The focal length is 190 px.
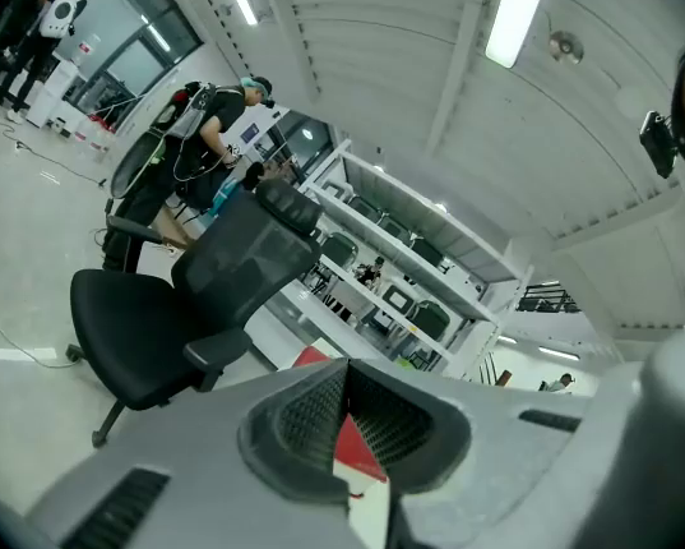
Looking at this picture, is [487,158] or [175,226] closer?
[487,158]

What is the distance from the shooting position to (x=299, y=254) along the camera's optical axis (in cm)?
75.6

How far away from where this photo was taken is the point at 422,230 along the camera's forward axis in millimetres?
1814

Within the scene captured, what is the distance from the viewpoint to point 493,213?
1.908 metres

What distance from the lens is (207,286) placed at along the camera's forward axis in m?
0.695

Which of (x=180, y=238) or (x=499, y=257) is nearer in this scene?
(x=499, y=257)

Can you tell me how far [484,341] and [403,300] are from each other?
0.887 m

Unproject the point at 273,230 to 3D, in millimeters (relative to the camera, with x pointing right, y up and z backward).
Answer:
(-290, 184, -771)

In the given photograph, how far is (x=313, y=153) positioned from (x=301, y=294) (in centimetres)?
642.3

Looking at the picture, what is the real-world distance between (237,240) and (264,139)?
5.161 metres

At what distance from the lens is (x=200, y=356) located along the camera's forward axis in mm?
330

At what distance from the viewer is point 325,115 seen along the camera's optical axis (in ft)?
7.858

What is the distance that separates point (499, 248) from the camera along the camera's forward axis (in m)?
2.146

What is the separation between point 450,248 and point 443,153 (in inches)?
47.57

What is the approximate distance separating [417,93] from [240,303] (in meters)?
2.344

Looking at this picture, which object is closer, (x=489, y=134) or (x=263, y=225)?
(x=263, y=225)

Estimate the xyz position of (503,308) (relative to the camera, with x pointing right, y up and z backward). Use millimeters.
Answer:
(1294, -287, -1278)

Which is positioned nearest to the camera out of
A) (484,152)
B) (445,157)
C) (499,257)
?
(499,257)

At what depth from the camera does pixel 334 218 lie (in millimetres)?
2008

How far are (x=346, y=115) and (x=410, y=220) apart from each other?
1.839 m

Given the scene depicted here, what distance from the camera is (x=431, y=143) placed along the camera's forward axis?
5.548 feet

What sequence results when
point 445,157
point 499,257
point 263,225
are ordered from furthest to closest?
point 445,157, point 499,257, point 263,225

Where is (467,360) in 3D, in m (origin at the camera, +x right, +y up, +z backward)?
(1.107, -0.780, -1.465)
